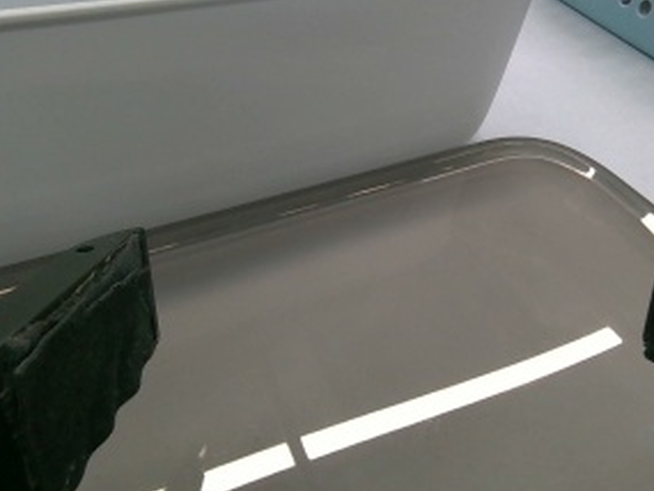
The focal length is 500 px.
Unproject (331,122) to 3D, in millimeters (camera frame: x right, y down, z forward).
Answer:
(2, -40, 160)

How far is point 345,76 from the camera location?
0.490ft

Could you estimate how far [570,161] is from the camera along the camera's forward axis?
20.6cm

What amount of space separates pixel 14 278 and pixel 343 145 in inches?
4.26

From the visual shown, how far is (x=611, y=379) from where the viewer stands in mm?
138

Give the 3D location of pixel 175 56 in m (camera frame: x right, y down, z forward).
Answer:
(-0.037, -0.047, 0.123)

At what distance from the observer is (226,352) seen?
139mm

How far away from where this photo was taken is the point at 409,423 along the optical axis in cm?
12.7

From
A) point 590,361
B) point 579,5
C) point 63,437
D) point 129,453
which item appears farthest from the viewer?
point 579,5

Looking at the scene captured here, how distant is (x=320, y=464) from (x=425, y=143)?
12.4 cm

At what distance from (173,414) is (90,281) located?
0.212ft

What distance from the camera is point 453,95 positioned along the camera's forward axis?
0.179 meters

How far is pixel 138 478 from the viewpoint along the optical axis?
11.7 cm

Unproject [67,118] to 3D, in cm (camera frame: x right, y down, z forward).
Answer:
(-6.3, -3.1, 12.3)

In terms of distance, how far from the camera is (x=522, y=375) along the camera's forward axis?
0.452 feet

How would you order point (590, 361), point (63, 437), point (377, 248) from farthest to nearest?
point (377, 248) → point (590, 361) → point (63, 437)

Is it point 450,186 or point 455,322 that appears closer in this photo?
point 455,322

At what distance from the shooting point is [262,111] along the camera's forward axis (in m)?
0.146

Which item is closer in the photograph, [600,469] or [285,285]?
[600,469]

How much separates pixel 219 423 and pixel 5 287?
0.076 meters

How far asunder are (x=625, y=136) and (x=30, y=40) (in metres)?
0.235

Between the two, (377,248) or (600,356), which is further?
(377,248)
